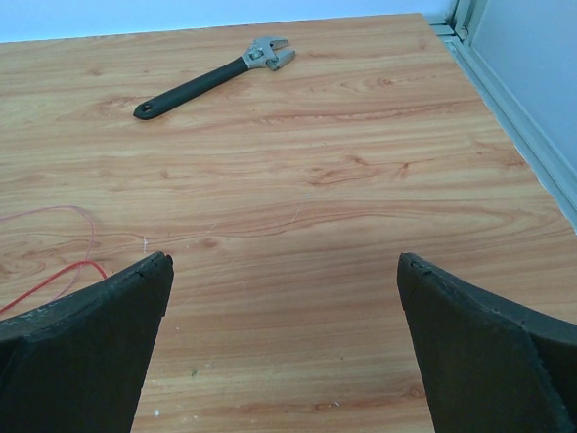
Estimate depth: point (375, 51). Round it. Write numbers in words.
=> Seventeen inches.
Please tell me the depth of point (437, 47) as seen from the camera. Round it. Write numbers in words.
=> Seventeen inches.
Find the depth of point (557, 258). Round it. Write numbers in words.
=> Ten inches.
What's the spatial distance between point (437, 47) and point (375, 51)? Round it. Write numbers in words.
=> Three inches.
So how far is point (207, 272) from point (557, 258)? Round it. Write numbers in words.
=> Nine inches.
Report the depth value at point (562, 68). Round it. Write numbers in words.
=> Fourteen inches.
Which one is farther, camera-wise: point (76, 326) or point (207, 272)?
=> Point (207, 272).
